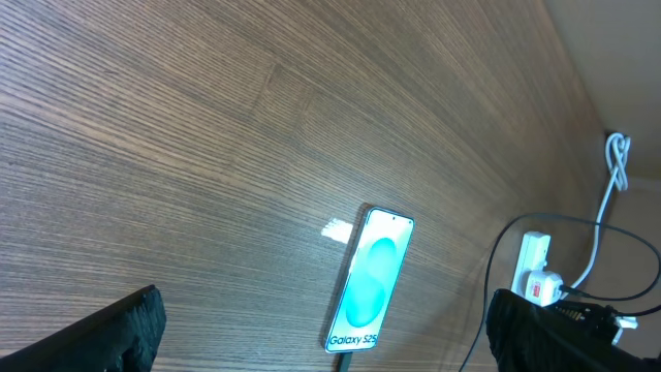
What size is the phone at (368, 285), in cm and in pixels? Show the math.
True size ~ 14.6 cm
Opposite edges: (348, 351), (392, 211)
Size in pixels = sqrt((392 - 348)**2 + (351 - 211)**2) = 147 px
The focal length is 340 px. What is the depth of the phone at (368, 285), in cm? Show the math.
Distance from the camera = focal length * true size / size in pixels = 340 * 14.6 / 147 = 33.8 cm
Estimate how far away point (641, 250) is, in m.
0.769
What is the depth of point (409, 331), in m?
0.400
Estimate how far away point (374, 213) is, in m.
0.318
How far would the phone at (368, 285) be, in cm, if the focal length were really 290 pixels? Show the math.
Distance from the camera = focal length * true size / size in pixels = 290 * 14.6 / 147 = 28.8 cm
